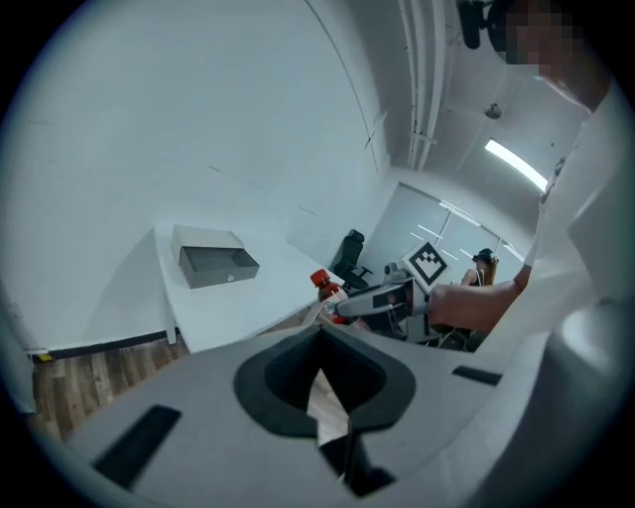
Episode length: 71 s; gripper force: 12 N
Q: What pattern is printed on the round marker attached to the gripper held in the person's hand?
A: The marker is square, not round; it has a black-and-white blocky pattern.
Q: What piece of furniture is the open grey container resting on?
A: A white table.
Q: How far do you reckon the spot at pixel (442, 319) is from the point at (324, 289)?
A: 0.20 m
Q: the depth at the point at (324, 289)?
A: 0.24 m
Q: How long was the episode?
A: 71 s
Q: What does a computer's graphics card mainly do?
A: It processes and renders images for output to a display.
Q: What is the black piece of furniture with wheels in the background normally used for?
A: It is an office chair, normally used for sitting at a desk.
